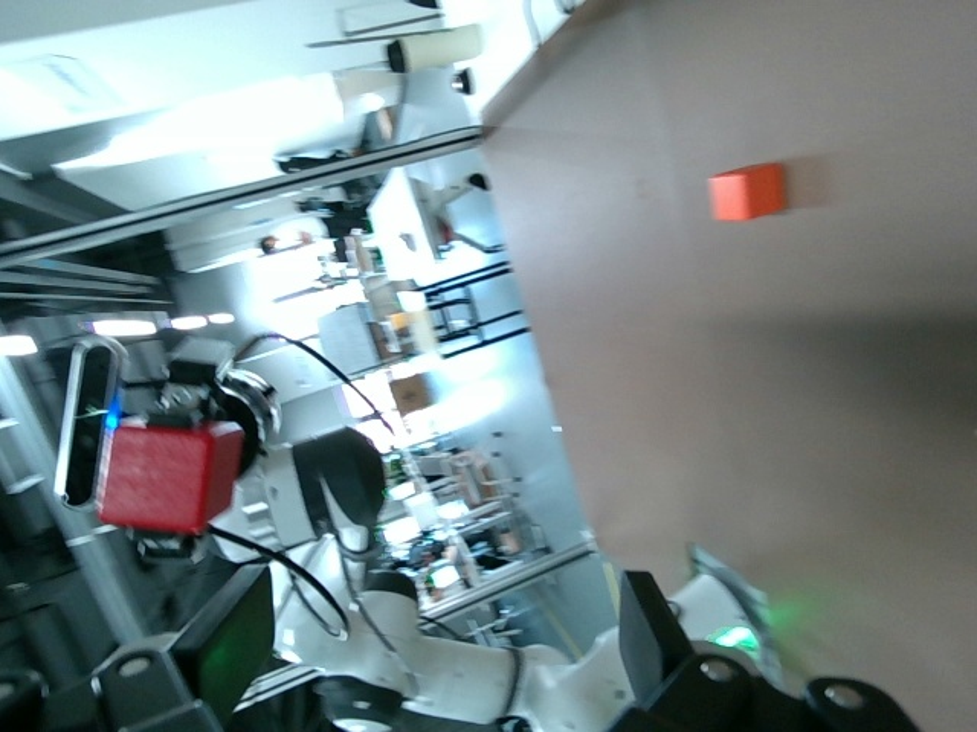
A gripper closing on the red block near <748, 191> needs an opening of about 5.1 cm.
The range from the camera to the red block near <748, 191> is 61.9 cm.
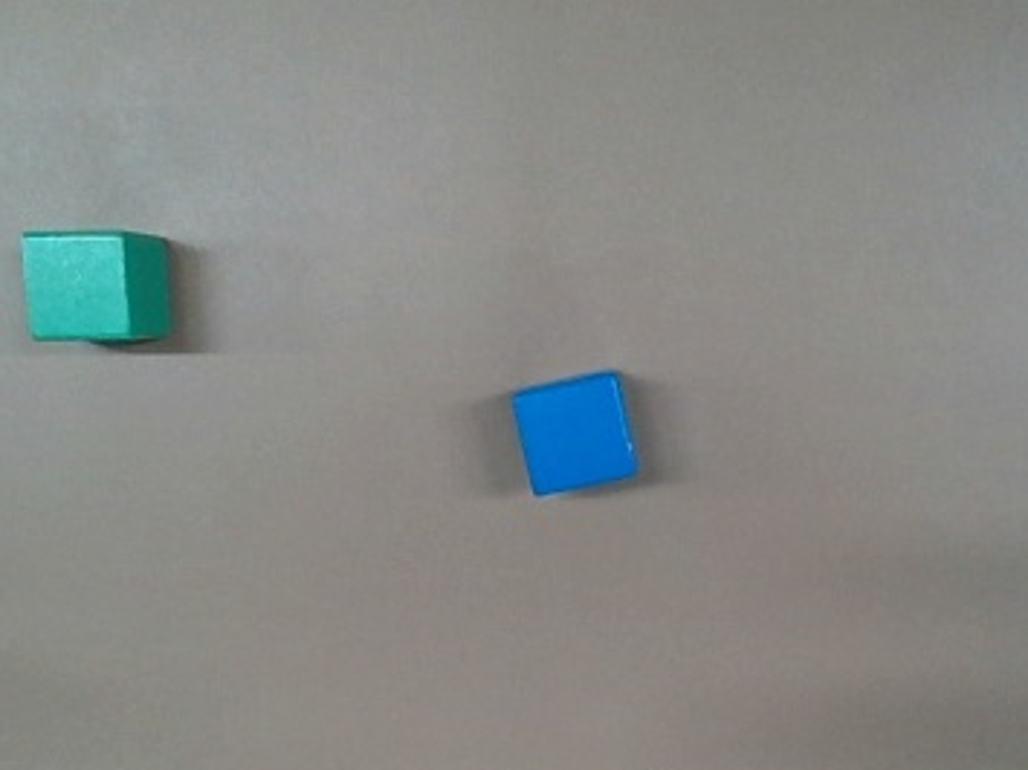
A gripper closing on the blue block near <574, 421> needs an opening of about 4.9 cm.
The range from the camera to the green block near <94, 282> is 50.7 cm.
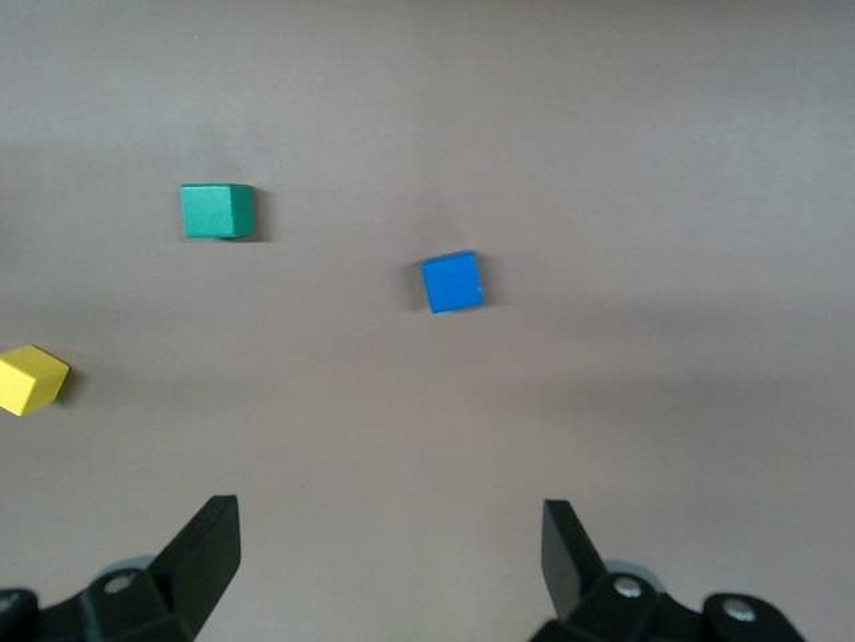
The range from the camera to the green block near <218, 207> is 47.6 cm.
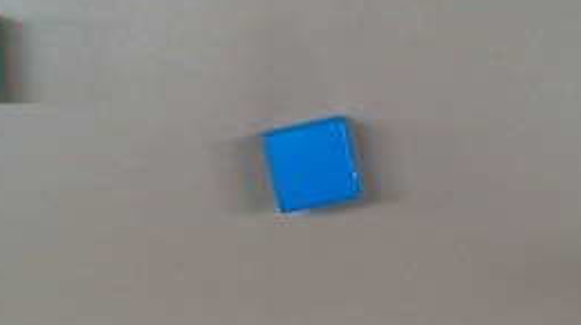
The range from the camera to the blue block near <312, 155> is 51.6 cm.
